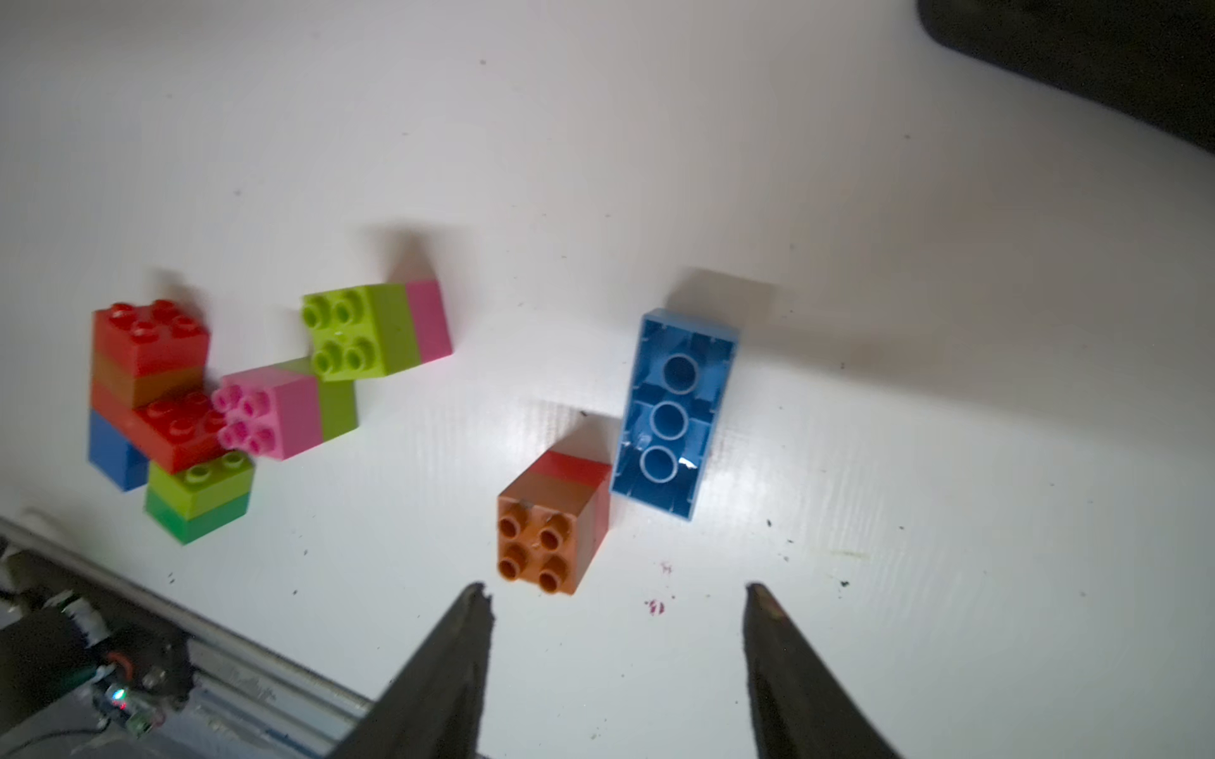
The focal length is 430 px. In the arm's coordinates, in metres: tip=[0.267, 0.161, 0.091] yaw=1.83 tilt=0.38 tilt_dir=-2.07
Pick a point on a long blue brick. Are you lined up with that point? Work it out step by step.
Long blue brick: at (674, 415)
Spot straight below the gripper: (662, 497)
Error right in the picture ≈ 0.003 m
Error up in the picture ≈ 0.028 m
Picture right, in the arm's axes = (cos(yaw), sin(yaw)) = (cos(1.83), sin(1.83)) = (-0.256, 0.967)
Picture up, in the arm's axes = (-sin(yaw), cos(yaw)) = (-0.967, -0.256)
Move = error right * picture right + error up * picture up = 0.003 * (-0.256, 0.967) + 0.028 * (-0.967, -0.256) = (-0.028, -0.004) m
New position = tip + move = (0.267, 0.161) + (-0.028, -0.004) = (0.239, 0.157) m
Distance to move = sqrt((-0.028)^2 + (-0.004)^2) = 0.028 m
Lined up (within 0.02 m)? 0.028 >= 0.02, so no
